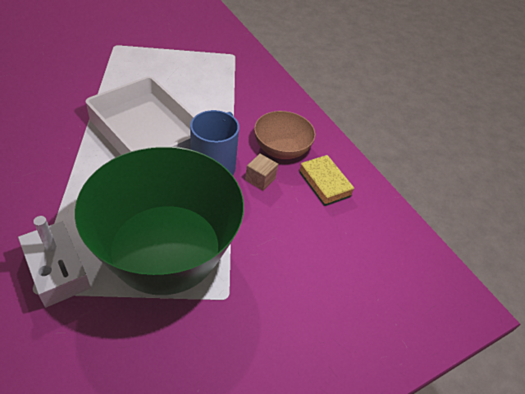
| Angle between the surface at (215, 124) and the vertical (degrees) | 0° |
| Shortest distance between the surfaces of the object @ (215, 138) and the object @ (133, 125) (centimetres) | 0.8 cm |
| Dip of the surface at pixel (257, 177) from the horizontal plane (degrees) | 89° |
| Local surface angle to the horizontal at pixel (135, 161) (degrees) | 75° |
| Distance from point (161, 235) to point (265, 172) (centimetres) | 21.1 cm |
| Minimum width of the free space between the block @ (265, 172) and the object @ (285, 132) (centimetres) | 2.0 cm |
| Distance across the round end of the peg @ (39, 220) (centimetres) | 1.6 cm |
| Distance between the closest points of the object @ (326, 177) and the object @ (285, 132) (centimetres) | 1.6 cm |
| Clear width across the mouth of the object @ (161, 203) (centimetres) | 23.0 cm |
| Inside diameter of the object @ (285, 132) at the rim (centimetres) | 11.4 cm |
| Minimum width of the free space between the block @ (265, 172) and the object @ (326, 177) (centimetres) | 5.0 cm |
